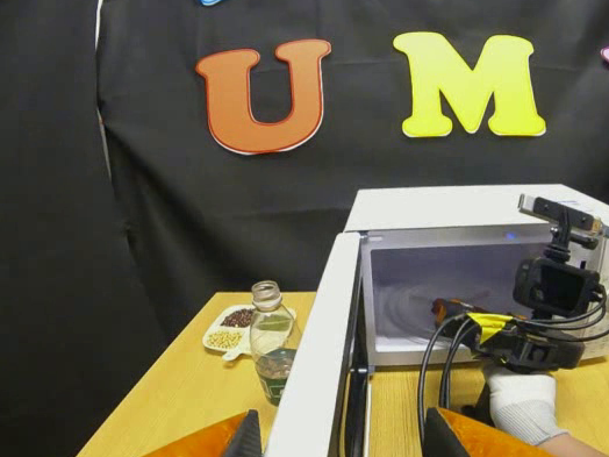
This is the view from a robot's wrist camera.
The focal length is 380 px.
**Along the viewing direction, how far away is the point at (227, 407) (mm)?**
The point at (227, 407) sits 446 millimetres from the camera.

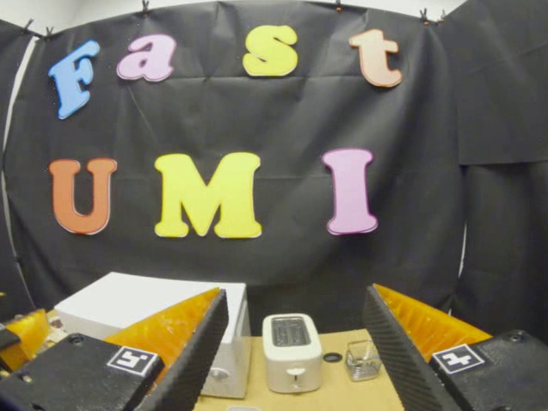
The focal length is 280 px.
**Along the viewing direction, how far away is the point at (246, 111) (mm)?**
The point at (246, 111) sits 854 millimetres from the camera.

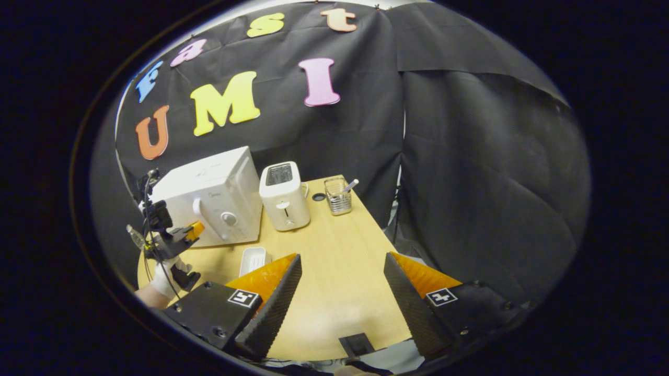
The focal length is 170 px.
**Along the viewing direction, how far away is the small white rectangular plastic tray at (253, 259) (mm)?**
The small white rectangular plastic tray at (253, 259) sits 385 millimetres from the camera.

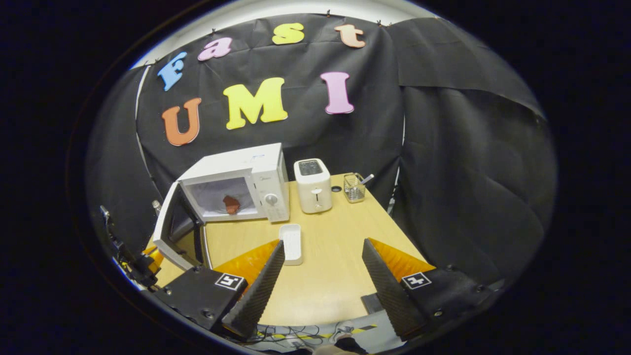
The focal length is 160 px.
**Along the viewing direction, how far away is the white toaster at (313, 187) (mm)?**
The white toaster at (313, 187) sits 550 millimetres from the camera.

